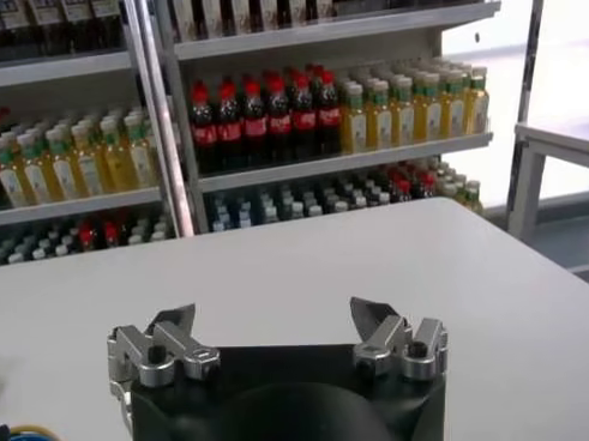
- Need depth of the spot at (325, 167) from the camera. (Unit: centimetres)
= 115.7
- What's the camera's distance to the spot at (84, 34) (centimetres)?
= 98.1
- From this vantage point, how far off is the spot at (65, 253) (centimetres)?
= 112.1
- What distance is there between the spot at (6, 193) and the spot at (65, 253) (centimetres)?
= 22.7
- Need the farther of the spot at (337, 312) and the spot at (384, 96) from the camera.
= spot at (384, 96)
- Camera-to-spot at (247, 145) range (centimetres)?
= 112.9
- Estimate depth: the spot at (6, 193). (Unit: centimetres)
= 104.4
